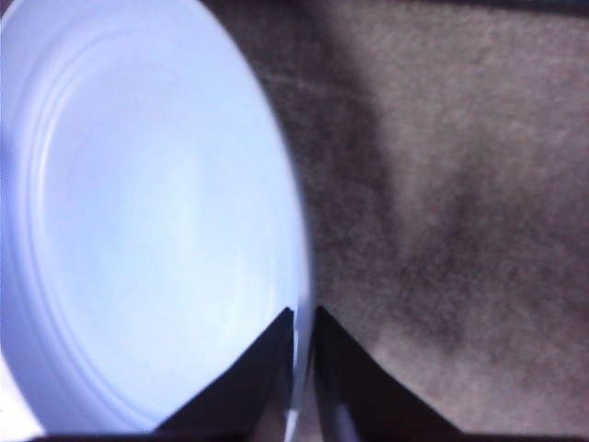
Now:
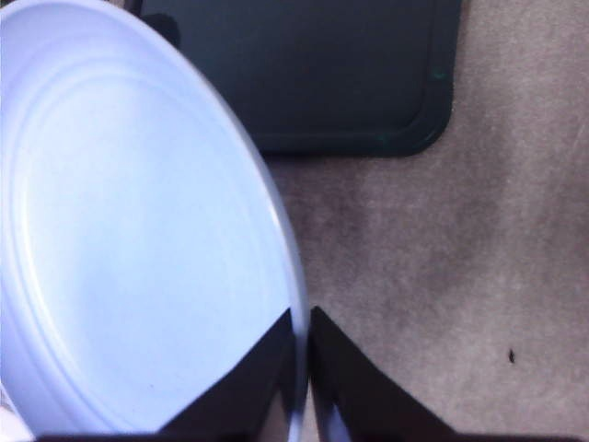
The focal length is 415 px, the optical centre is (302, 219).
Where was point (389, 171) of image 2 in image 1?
[576, 57]
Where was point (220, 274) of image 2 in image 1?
out of view
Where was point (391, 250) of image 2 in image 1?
[539, 238]
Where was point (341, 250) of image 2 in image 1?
[424, 214]
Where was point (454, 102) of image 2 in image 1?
out of view
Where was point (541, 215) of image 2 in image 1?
out of view
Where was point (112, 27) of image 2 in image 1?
out of view
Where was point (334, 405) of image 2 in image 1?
on the gripper
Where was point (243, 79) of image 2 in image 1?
out of view
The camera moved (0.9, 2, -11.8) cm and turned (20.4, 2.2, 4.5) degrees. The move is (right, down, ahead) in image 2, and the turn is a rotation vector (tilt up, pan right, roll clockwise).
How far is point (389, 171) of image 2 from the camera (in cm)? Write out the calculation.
Same point in image 1: (576, 57)
Lens distortion: small
With the camera's turn undone = (576, 57) rotated by (-20.4, -2.2, -4.5) degrees = (528, 196)
Shift in x = 528 − 389 = 139 px
Pixels from centre = 528 − 302 = 226 px
Depth = (focal length × move right − pixels from centre × move ahead) ÷ shift = (415 × 0.9 − 226 × (-11.8)) ÷ 139 = (373.5 − (-2666.8)) ÷ 139 = 3040.3 ÷ 139 = 21.9 cm
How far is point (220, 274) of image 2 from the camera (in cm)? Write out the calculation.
Same point in image 1: out of view, so can't triangulate
Depth by eye ≈ 14.4 cm
